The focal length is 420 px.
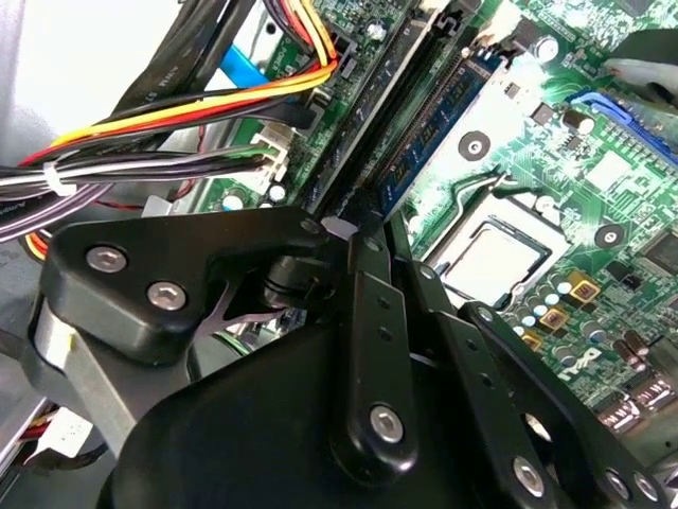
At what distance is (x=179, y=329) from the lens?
0.07 metres

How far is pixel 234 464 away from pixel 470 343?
0.06 meters

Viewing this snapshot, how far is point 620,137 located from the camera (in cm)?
15.7

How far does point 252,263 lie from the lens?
0.335 ft

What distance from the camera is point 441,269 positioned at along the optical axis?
0.594 feet

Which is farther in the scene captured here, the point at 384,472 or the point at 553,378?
the point at 553,378

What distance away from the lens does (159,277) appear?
7.7 centimetres

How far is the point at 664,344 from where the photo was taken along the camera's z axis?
0.674 ft

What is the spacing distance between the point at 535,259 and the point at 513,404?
11.0 centimetres

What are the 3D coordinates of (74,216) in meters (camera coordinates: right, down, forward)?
(-0.120, -0.016, 0.190)

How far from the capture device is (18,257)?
0.16 meters

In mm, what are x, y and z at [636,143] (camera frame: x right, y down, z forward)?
(114, -41, 158)

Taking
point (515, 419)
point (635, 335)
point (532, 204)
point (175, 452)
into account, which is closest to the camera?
point (175, 452)

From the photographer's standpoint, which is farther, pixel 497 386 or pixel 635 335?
pixel 635 335

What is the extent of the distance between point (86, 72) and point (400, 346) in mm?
163

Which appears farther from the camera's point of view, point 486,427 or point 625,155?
point 625,155

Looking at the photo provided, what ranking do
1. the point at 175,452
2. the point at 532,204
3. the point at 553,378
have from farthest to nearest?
1. the point at 532,204
2. the point at 553,378
3. the point at 175,452

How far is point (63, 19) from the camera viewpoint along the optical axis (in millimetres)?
155

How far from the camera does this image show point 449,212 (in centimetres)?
17.2

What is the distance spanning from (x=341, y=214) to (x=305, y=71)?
5.6 cm

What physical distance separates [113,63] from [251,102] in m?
0.09

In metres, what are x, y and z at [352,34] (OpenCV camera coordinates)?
(0.005, -0.072, 0.139)

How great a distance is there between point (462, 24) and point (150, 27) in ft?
0.37
